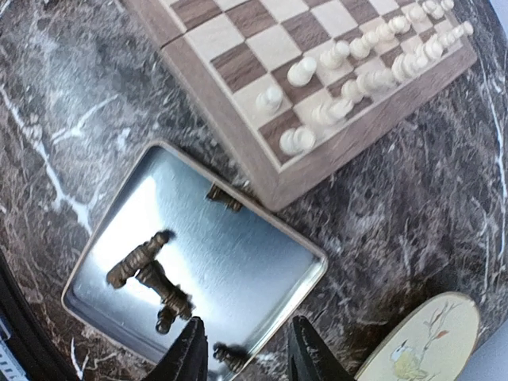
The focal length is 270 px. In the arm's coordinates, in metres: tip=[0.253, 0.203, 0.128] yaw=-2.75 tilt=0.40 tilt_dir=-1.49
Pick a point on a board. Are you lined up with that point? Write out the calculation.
Board: pixel (228, 49)
Spot straight below the gripper: (229, 248)
Offset right in the image ~ -0.002 m
Offset up in the image ~ 0.146 m
Image right, in the arm's axes = (cos(yaw), sin(yaw)) = (cos(-2.75), sin(-2.75)) = (-0.924, -0.382)
Image up, in the arm's axes = (-sin(yaw), cos(yaw)) = (0.382, -0.924)
Move = offset right * image right + offset up * image up = -0.002 * (-0.924, -0.382) + 0.146 * (0.382, -0.924) = (0.058, -0.134) m
Target = tip + move = (0.253, 0.203) + (0.058, -0.134) = (0.311, 0.069) m
Length of the move = sqrt(0.058**2 + (-0.134)**2) = 0.146 m
Lined up (within 0.02 m)? 0.146 >= 0.02, so no
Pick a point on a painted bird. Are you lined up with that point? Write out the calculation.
Painted bird: pixel (406, 361)
Spot straight below the gripper: (229, 248)
Offset right in the image ~ 0.197 m
Offset up in the image ~ -0.155 m
Image right, in the arm's axes = (cos(yaw), sin(yaw)) = (cos(-2.75), sin(-2.75)) = (-0.924, -0.382)
Image up, in the arm's axes = (-sin(yaw), cos(yaw)) = (0.382, -0.924)
Move = offset right * image right + offset up * image up = 0.197 * (-0.924, -0.382) + (-0.155) * (0.382, -0.924) = (-0.241, 0.068) m
Target = tip + move = (0.253, 0.203) + (-0.241, 0.068) = (0.012, 0.271) m
Length of the move = sqrt((-0.241)**2 + 0.068**2) = 0.250 m
Lined up (within 0.02 m)? 0.250 >= 0.02, so no
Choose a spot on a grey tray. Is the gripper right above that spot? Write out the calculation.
Grey tray: pixel (246, 267)
Spot straight below the gripper: (229, 248)
Offset right in the image ~ 0.014 m
Offset up in the image ~ -0.016 m
Image right, in the arm's axes = (cos(yaw), sin(yaw)) = (cos(-2.75), sin(-2.75)) = (-0.924, -0.382)
Image up, in the arm's axes = (-sin(yaw), cos(yaw)) = (0.382, -0.924)
Move = offset right * image right + offset up * image up = 0.014 * (-0.924, -0.382) + (-0.016) * (0.382, -0.924) = (-0.019, 0.009) m
Target = tip + move = (0.253, 0.203) + (-0.019, 0.009) = (0.234, 0.212) m
Length of the move = sqrt((-0.019)**2 + 0.009**2) = 0.021 m
Lined up (within 0.02 m)? 0.021 >= 0.02, so no
